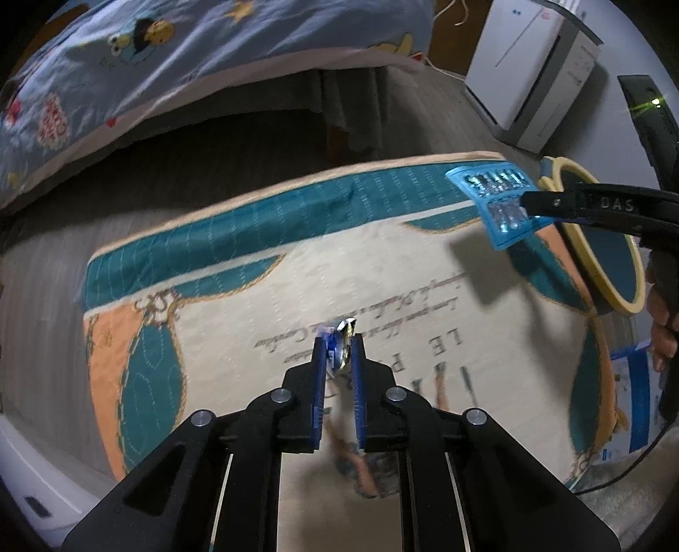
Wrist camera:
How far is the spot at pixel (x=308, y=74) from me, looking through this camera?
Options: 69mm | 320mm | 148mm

320mm

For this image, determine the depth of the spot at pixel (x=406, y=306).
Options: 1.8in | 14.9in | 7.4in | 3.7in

7.4in

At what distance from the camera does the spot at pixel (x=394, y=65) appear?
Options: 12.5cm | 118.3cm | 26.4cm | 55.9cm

26.4cm

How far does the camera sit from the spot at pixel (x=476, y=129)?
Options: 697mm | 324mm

697mm

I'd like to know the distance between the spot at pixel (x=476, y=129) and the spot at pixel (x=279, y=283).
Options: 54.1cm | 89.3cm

89.3cm

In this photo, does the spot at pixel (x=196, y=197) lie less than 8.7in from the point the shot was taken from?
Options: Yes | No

No

